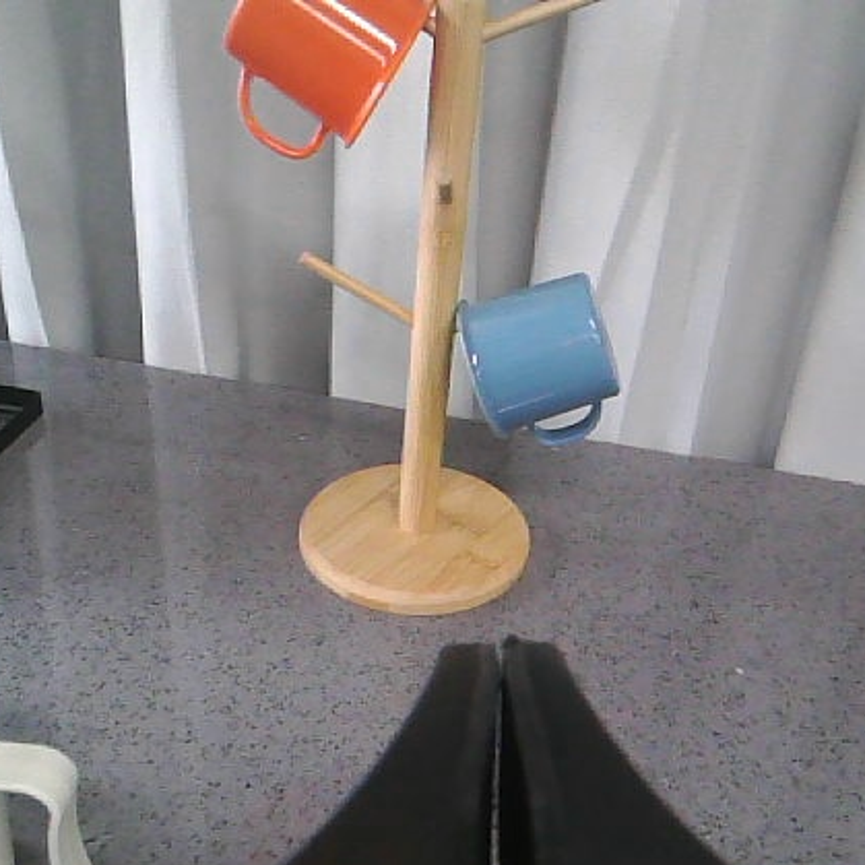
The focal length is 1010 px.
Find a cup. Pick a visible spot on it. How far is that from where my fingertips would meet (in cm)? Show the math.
Where the fingertips would meet: at (520, 750), depth: about 11.7 cm
Cup: at (535, 341), depth: about 49.1 cm
Ahead = object depth - fingertip depth = 49.1 - 11.7 = 37.4 cm
Right of the fingertips: about 1.7 cm
Down from the fingertips: about -9.5 cm
Straight-line distance = sqrt(ahead^2 + right^2 + down^2) = sqrt(37.4^2 + 1.7^2 + (-9.5)^2) = 38.6 cm
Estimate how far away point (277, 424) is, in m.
0.681
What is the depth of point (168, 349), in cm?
72.7
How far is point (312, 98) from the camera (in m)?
0.435
